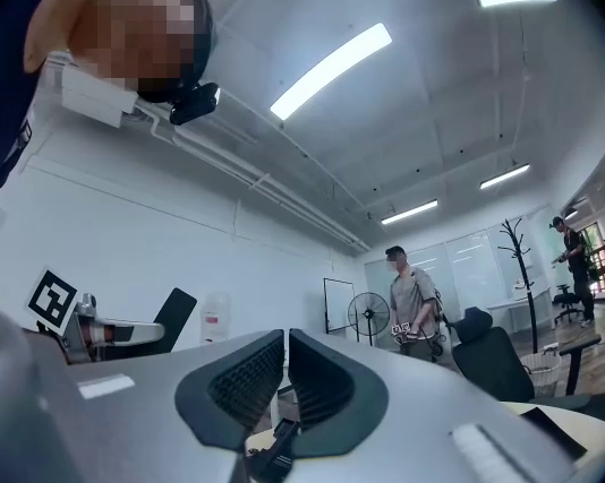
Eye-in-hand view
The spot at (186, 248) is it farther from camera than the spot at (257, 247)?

No.

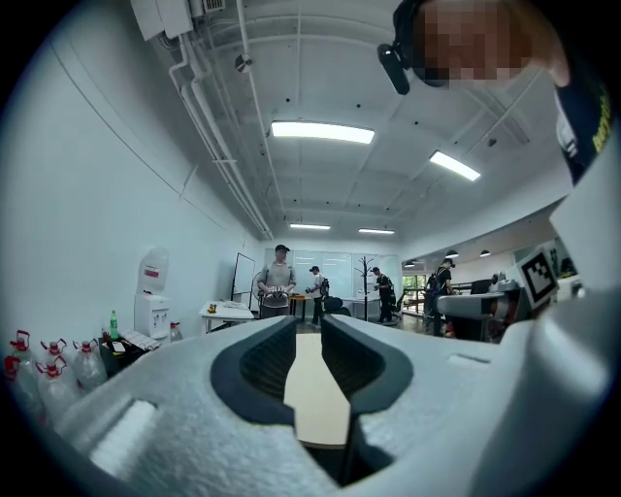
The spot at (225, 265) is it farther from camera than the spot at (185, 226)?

Yes.

